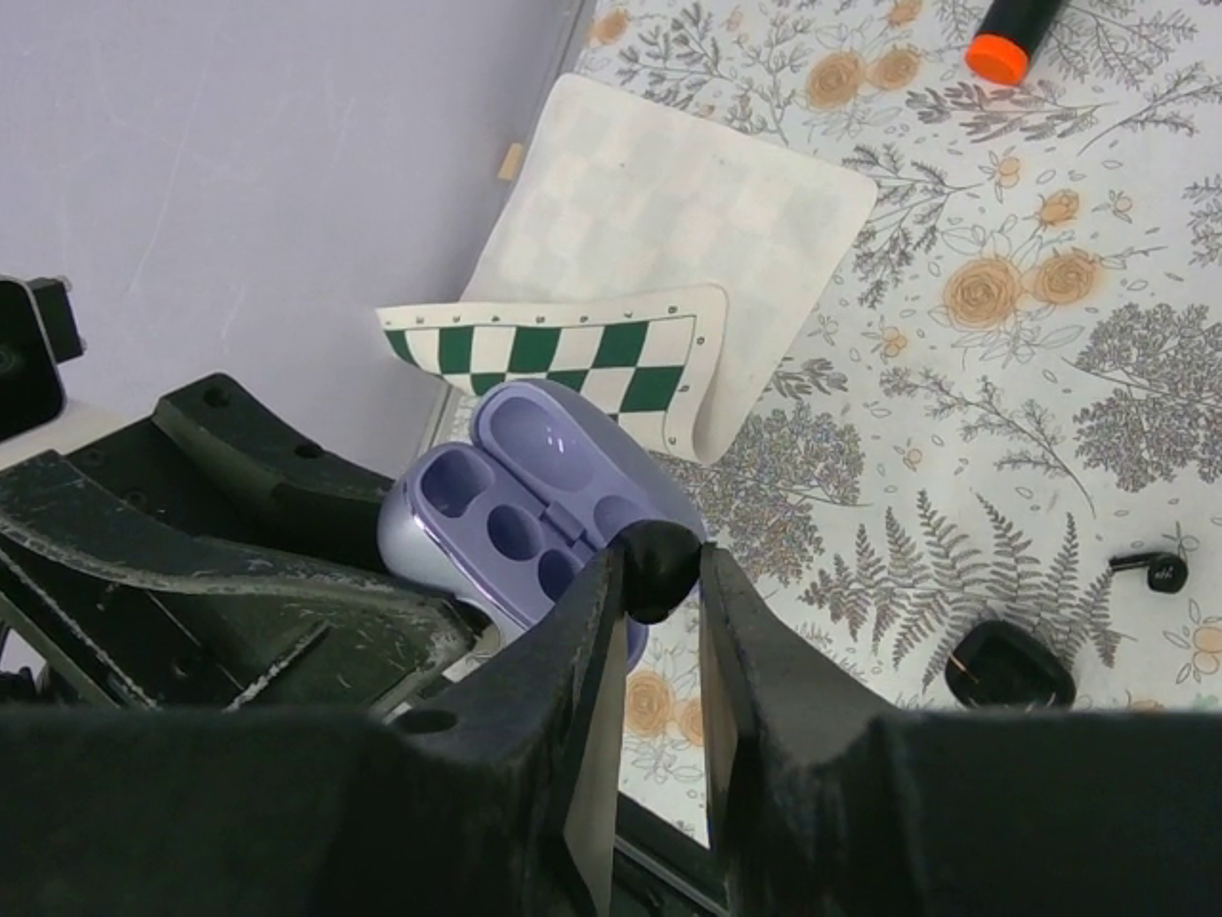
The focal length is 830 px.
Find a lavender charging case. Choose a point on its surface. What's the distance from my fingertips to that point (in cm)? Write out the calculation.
Where the fingertips would meet: at (662, 569), depth: about 14.9 cm
Lavender charging case: at (508, 505), depth: about 17.5 cm
Forward = object depth - fingertip depth = 17.5 - 14.9 = 2.6 cm
Right of the fingertips: about -3.3 cm
Down from the fingertips: about -1.0 cm
Distance = sqrt(forward^2 + right^2 + down^2) = sqrt(2.6^2 + (-3.3)^2 + (-1.0)^2) = 4.3 cm
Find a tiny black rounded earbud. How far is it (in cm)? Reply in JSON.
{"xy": [1167, 568], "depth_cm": 35.6}
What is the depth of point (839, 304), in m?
0.483
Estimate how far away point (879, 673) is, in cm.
42.5
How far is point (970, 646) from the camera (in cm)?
38.4
